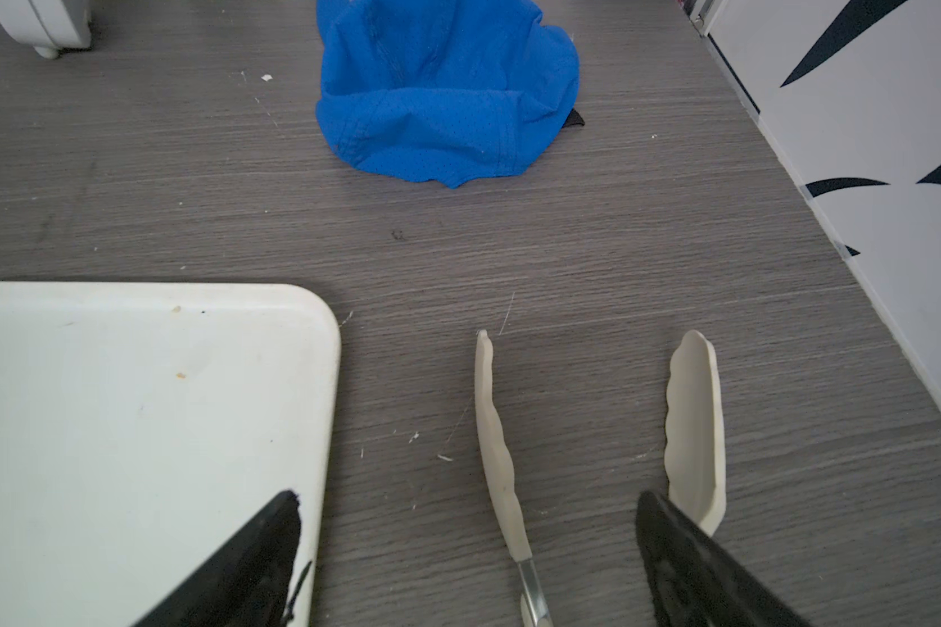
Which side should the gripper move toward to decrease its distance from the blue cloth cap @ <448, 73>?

left

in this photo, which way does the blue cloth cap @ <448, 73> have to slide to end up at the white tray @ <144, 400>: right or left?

left

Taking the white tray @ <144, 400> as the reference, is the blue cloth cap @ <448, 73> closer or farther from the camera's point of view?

farther

